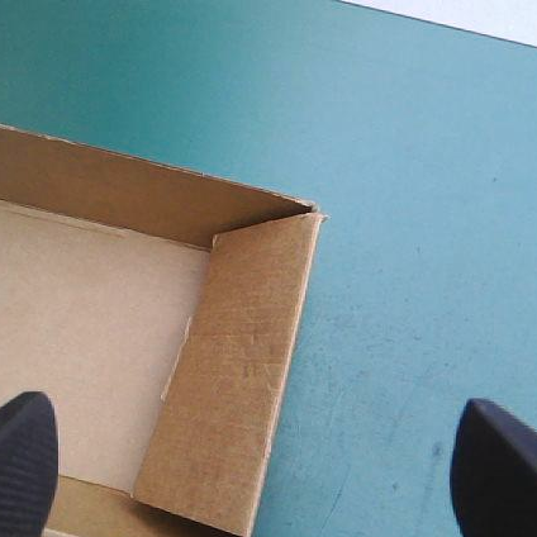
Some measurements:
### How big is the sideways gap from the hand to the box at (128, 288), and which way? Give it in inches.
left 3.4in

### The box at (128, 288) — how far ahead of the fingertips along the approach axis? Give it in inches.
approx. 12.0in

